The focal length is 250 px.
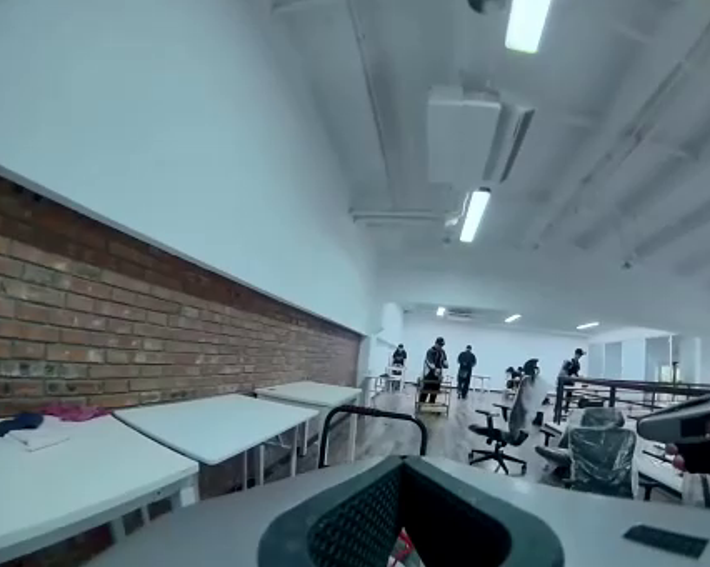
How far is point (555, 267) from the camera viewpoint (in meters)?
3.645

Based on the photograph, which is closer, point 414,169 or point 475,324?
point 414,169

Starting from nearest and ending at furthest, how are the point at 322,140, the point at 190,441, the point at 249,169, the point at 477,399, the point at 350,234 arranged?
the point at 190,441 → the point at 249,169 → the point at 322,140 → the point at 350,234 → the point at 477,399

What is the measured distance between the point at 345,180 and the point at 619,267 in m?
4.952

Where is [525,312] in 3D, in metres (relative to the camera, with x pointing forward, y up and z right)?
(3.621, -0.396, 2.852)

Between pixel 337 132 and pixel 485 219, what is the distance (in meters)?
2.536

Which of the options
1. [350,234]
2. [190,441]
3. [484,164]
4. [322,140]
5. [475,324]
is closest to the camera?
[190,441]

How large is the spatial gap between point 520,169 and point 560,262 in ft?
7.362

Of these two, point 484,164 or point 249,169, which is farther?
point 484,164

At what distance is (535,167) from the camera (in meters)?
2.431

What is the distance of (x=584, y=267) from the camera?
346.6 cm

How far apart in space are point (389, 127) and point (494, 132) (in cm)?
110.6

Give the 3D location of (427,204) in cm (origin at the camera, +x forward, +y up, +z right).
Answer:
(343.1, 113.1, 97.8)

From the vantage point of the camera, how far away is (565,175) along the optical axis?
235.7cm

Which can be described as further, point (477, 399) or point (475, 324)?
point (475, 324)

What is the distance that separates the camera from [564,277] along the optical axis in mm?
3550

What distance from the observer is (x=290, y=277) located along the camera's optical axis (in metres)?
1.892

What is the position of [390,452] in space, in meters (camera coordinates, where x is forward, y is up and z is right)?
(2.322, -1.837, 0.349)

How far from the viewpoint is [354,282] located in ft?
10.985

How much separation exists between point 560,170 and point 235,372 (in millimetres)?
3753

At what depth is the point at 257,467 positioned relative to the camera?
4.810 feet

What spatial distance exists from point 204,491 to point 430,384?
4.141 metres

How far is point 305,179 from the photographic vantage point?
2.014 metres
